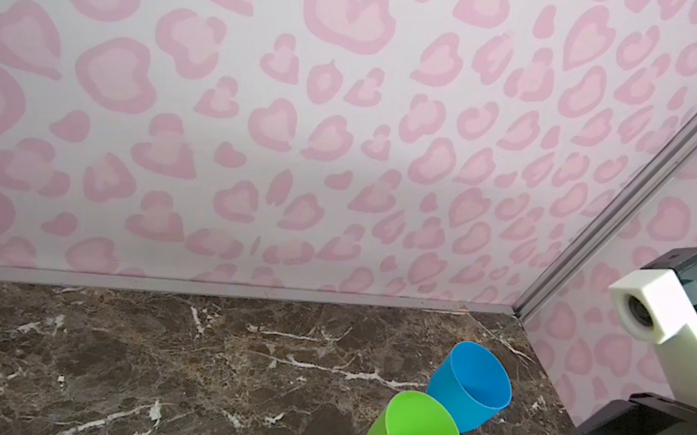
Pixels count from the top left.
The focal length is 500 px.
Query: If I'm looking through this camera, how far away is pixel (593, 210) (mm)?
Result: 881 millimeters.
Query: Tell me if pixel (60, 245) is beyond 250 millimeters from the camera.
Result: Yep.
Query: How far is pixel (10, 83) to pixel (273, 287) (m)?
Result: 0.396 meters.
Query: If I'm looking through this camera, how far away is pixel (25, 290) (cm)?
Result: 56.8 centimeters.
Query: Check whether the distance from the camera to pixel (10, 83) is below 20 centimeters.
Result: Nope.
